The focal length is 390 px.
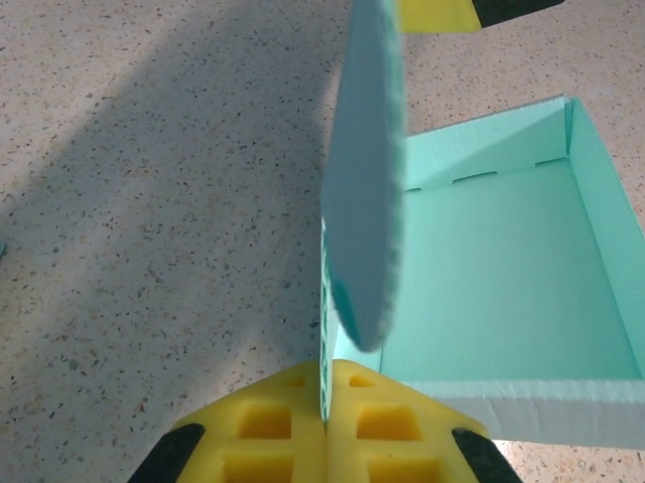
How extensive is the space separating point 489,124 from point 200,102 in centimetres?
18.4

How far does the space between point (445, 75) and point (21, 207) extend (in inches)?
12.13

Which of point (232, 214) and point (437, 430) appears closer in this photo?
point (437, 430)

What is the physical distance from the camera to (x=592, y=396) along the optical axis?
0.349 ft

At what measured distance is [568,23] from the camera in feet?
1.25

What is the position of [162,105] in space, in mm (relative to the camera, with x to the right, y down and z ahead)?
(-106, -90, 259)

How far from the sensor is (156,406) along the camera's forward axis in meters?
0.18

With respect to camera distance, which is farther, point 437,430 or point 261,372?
point 261,372

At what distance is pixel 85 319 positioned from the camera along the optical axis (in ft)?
0.64

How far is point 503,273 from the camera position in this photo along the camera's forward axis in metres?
0.19

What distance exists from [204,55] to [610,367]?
302mm

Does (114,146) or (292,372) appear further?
(114,146)

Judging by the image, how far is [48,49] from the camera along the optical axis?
0.868ft

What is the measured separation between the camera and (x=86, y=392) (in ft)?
0.59

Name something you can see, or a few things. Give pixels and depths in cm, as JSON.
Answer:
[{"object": "box floor", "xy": [504, 281], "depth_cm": 18.8}]

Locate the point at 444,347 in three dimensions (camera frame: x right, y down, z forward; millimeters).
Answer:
(58, 51, 186)

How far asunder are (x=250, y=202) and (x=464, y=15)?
0.481 ft

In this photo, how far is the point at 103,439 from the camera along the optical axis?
0.17m
